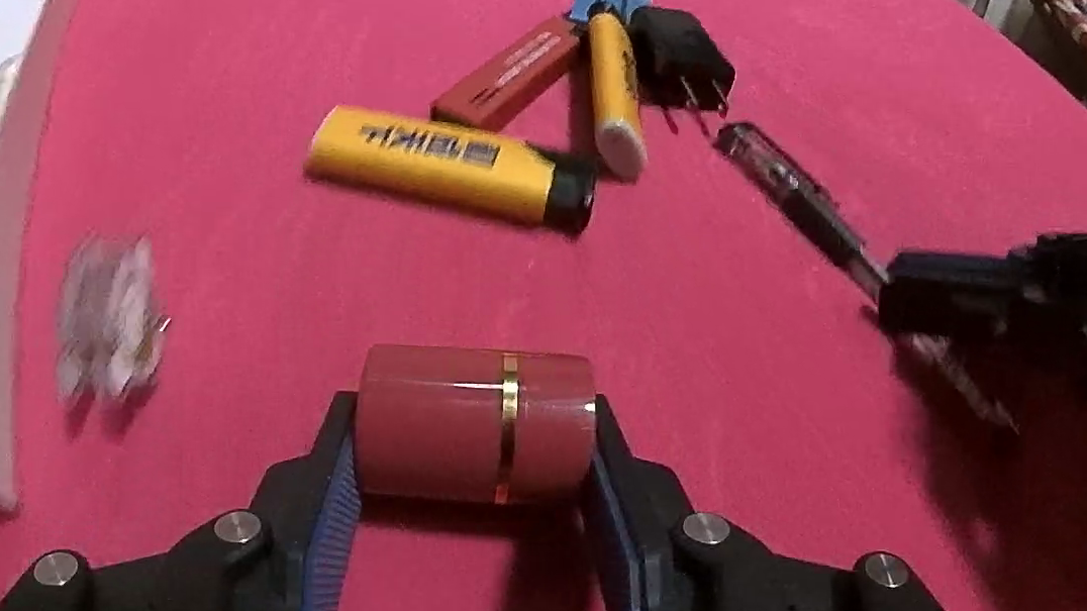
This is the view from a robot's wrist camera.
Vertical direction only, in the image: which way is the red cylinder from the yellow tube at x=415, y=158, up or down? down
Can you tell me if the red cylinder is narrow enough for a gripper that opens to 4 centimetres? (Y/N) Y
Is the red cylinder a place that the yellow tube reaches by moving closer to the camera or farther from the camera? closer
